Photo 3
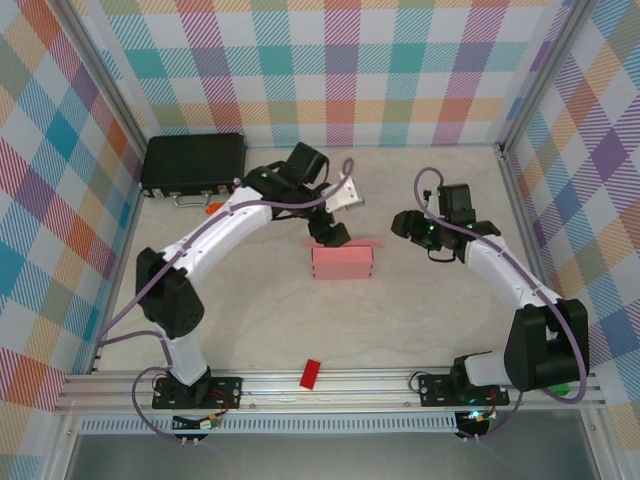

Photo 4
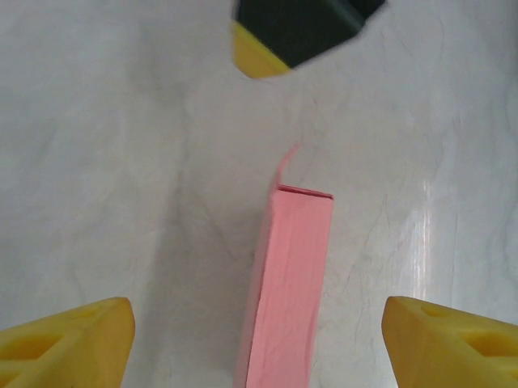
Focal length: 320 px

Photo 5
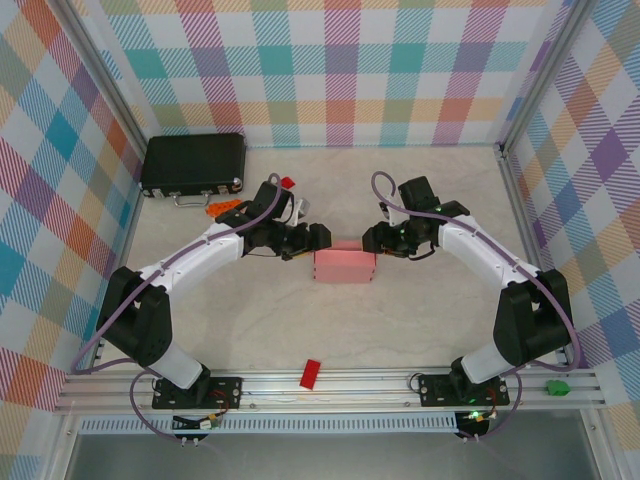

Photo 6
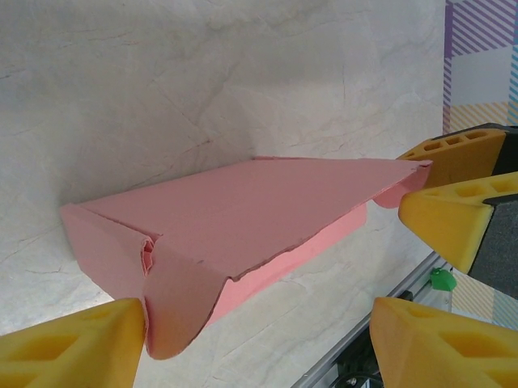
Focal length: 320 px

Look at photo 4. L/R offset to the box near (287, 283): 1.9 centimetres right
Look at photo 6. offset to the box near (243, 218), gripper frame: 0.5 centimetres left, 0.6 centimetres up and 4.6 centimetres forward
